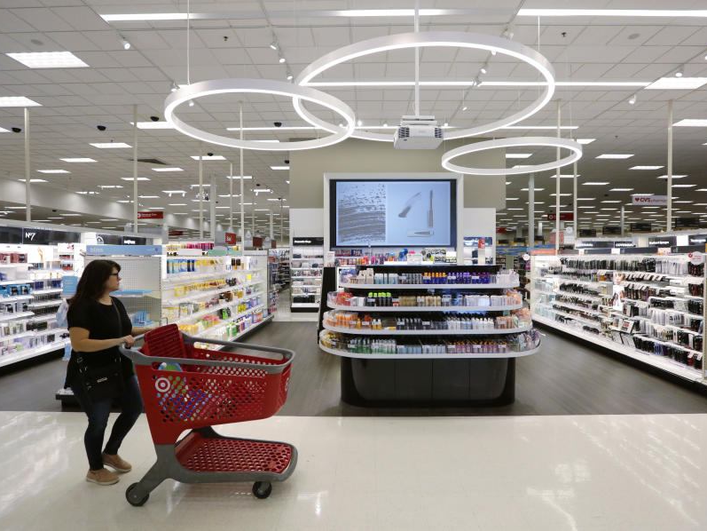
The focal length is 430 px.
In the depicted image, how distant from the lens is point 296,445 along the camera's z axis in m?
3.76

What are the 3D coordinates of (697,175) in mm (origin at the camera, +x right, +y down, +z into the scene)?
(12392, -3242, 15624)

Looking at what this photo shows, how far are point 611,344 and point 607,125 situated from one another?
5.46m

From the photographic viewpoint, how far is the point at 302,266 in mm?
11974

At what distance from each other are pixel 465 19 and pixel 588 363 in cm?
553

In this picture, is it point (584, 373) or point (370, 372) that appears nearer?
point (370, 372)

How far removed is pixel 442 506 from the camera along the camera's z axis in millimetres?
2838

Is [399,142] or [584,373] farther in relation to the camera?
[584,373]

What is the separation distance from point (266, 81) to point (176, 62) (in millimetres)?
4060

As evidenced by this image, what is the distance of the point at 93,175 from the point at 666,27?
16.7 m

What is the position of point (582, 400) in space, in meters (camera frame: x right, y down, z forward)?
(2.68, 1.58, 5.06)

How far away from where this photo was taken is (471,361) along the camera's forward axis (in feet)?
15.6

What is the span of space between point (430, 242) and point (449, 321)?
6803mm

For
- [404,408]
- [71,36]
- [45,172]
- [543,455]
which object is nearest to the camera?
[543,455]

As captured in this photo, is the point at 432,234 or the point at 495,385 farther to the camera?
the point at 432,234

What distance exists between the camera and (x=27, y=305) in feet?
23.7

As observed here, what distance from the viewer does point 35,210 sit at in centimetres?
1874

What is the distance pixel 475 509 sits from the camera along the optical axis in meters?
2.81

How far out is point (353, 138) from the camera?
38.0ft

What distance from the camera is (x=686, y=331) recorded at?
5.89 metres

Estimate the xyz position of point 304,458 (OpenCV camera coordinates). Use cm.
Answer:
(-40, 157, 352)

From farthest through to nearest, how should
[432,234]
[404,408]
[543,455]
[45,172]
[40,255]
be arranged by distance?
[45,172], [432,234], [40,255], [404,408], [543,455]

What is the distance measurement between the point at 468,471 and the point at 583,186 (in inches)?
713
